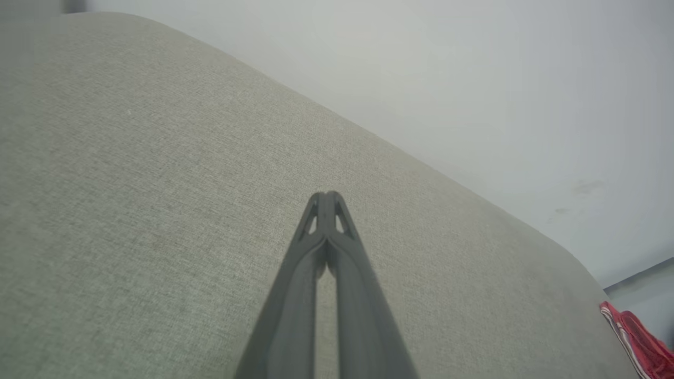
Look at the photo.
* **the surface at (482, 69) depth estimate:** 22.3 in
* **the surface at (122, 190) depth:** 6.9 in
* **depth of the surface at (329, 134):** 14.6 in
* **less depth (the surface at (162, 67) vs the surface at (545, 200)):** the surface at (162, 67)
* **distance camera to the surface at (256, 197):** 8.9 in
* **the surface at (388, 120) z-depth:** 26.2 in
